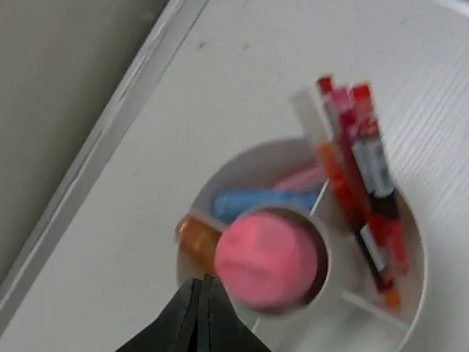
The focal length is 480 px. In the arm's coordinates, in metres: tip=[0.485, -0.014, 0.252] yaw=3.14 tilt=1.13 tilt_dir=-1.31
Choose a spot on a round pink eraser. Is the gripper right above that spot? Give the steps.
Round pink eraser: at (276, 259)
Going straight down, the gripper lands at: (297, 295)
Error right in the image ≈ -0.003 m
Error up in the image ≈ 0.015 m
Image right, in the arm's axes = (cos(yaw), sin(yaw)) = (cos(3.14), sin(3.14)) = (-1.000, 0.002)
Image up, in the arm's axes = (-sin(yaw), cos(yaw)) = (-0.002, -1.000)
Move = error right × image right + error up × image up = -0.003 × (-1.000, 0.002) + 0.015 × (-0.002, -1.000) = (0.003, -0.015) m
Target = tip + move = (0.485, -0.014) + (0.003, -0.015) = (0.488, -0.029) m
Length of the move = √(0.003² + (-0.015)²) = 0.015 m
Lined up (within 0.02 m)? 0.015 < 0.02, so yes
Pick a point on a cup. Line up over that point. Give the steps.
Cup: at (417, 276)
Going straight down, the gripper lands at: (297, 295)
Error right in the image ≈ 0.046 m
Error up in the image ≈ 0.010 m
Image right, in the arm's axes = (cos(yaw), sin(yaw)) = (cos(3.14), sin(3.14)) = (-1.000, 0.002)
Image up, in the arm's axes = (-sin(yaw), cos(yaw)) = (-0.002, -1.000)
Move = error right × image right + error up × image up = 0.046 × (-1.000, 0.002) + 0.010 × (-0.002, -1.000) = (-0.046, -0.010) m
Target = tip + move = (0.485, -0.014) + (-0.046, -0.010) = (0.439, -0.024) m
Length of the move = √((-0.046)² + (-0.010)²) = 0.047 m
Lined up before the move (within 0.02 m)? 0.047 ≥ 0.02, so no
